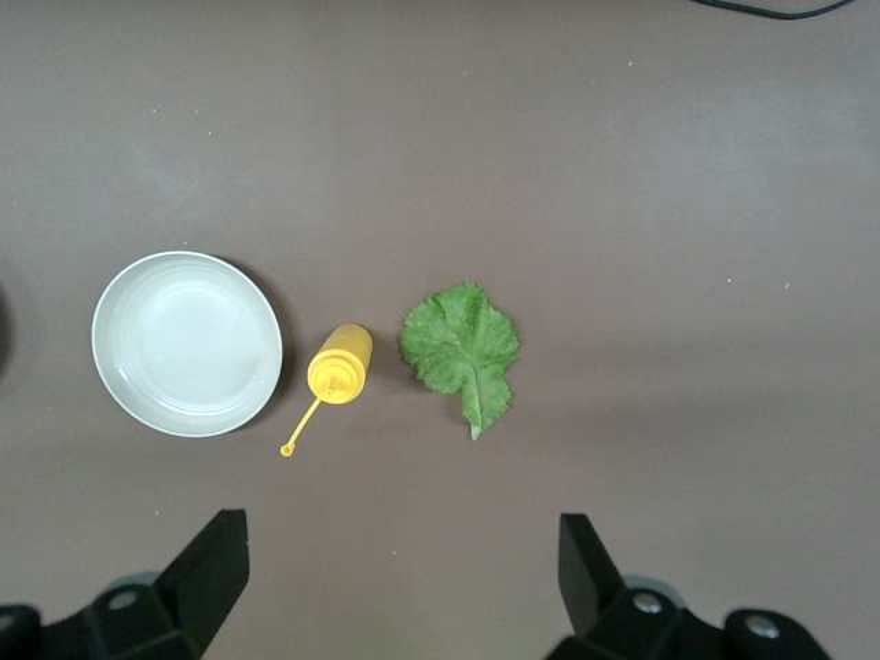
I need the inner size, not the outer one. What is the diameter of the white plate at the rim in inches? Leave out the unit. 7.3
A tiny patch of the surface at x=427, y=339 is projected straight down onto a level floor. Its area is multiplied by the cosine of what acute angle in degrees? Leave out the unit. 6
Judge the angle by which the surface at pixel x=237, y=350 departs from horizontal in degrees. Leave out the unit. 3
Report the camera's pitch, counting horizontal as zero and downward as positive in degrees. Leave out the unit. 80
